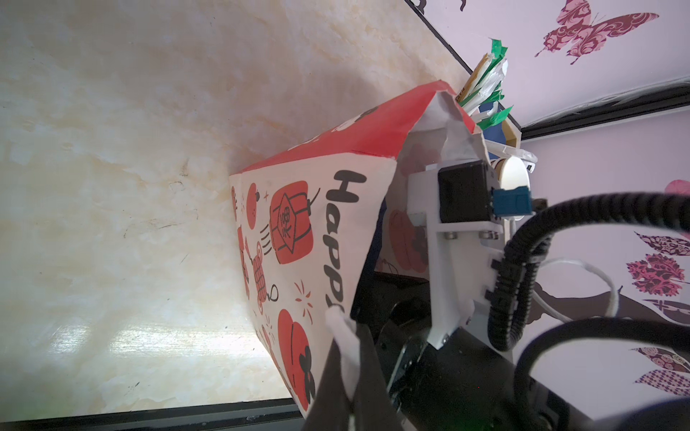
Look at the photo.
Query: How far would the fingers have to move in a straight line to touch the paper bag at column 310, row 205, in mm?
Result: 59 mm
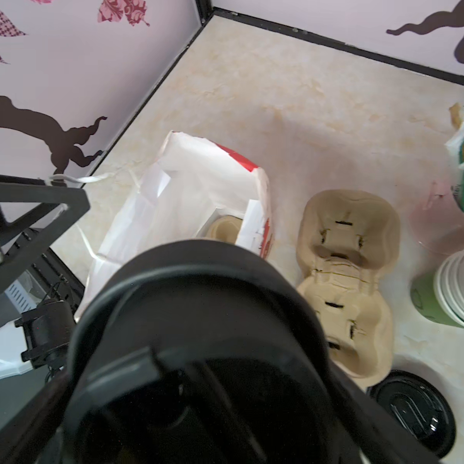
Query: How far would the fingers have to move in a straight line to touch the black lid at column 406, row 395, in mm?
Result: 410 mm
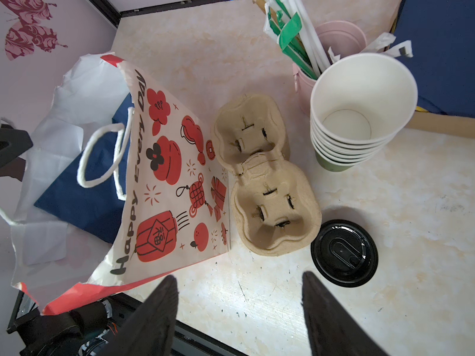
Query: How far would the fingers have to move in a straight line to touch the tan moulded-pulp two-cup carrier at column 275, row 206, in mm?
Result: 205 mm
